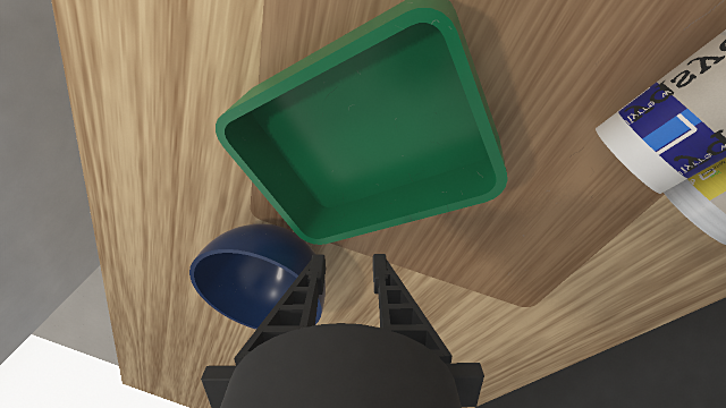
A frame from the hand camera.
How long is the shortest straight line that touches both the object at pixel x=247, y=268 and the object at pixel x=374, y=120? 16 mm
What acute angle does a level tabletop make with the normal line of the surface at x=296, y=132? 90 deg
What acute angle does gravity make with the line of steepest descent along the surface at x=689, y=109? 43 deg
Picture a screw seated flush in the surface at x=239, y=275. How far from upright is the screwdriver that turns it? 59 deg
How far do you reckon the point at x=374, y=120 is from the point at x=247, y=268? 238 mm
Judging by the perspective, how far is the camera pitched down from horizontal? 48 deg
